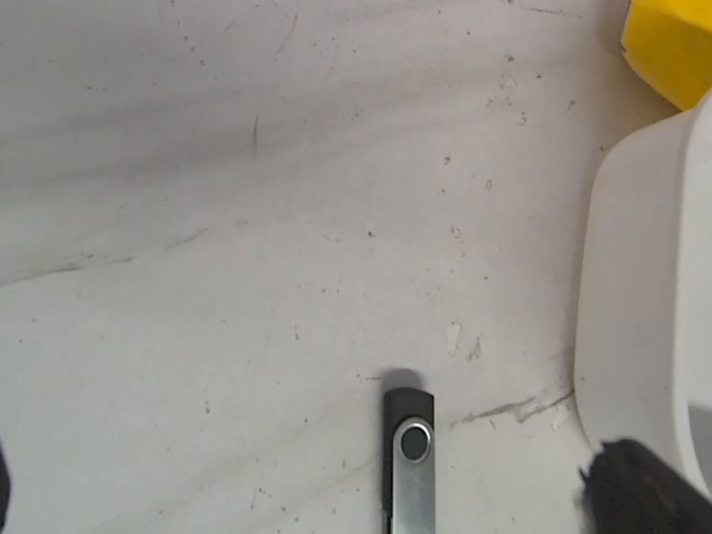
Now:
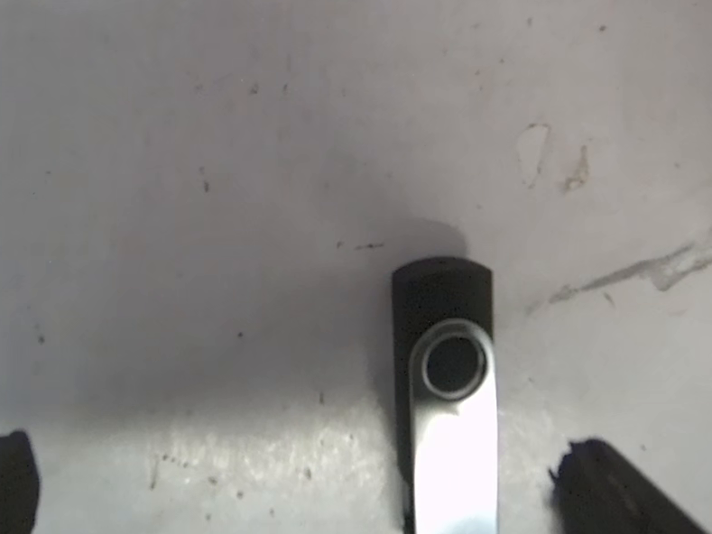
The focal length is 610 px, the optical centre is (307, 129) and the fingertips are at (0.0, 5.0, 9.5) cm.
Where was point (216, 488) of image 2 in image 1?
[284, 514]
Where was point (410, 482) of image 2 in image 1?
[389, 516]
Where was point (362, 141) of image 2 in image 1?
[372, 321]
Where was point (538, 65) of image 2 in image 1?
[455, 292]
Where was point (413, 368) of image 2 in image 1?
[394, 444]
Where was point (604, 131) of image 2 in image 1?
[488, 329]
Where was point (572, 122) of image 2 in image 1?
[472, 323]
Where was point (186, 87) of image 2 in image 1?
[292, 285]
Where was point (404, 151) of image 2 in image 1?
[392, 329]
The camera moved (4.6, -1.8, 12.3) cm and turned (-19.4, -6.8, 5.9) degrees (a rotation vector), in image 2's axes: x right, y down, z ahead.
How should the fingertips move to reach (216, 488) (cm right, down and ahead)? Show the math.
Match in image 1: (284, 514)
Lens distortion: small
Corrected for the turn = (284, 514) rotated by (19.4, 6.8, -5.9) degrees = (380, 266)
Shift in y = 266 - 488 = -222 px
Pixels from centre = 266 - 129 = 137 px
Depth = (focal length * move down - pixels from centre * move ahead) / shift = (610 * (-1.8) - 137 * 12.3) / (-222) = (-1098 - 1685.1) / (-222) = -2783.1 / (-222) = 12.5 cm
Right of the camera ~ -1.9 cm
Down from the camera ~ 6.9 cm
From the fingertips = (right, down, depth) - fingertips = (-1.9, 6.9, 12.5) - (0.0, 5.0, 9.5) = (-1.9, 1.9, 3.0) cm
Between the fingers? no
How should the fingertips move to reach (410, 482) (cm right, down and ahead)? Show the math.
Match in image 1: (389, 516)
Lens distortion: small
Corrected for the turn = (389, 516) rotated by (19.4, 6.8, -5.9) degrees = (474, 263)
Shift in y = 263 - 482 = -219 px
Pixels from centre = 263 - 129 = 134 px
Depth = (focal length * move down - pixels from centre * move ahead) / shift = (610 * (-1.8) - 134 * 12.3) / (-219) = (-1098 - 1648.2) / (-219) = -2746.2 / (-219) = 12.5 cm
Right of the camera ~ 2.1 cm
Down from the camera ~ 6.7 cm
From the fingertips = (right, down, depth) - fingertips = (2.1, 6.7, 12.5) - (0.0, 5.0, 9.5) = (2.1, 1.7, 3.0) cm
Between the fingers? no
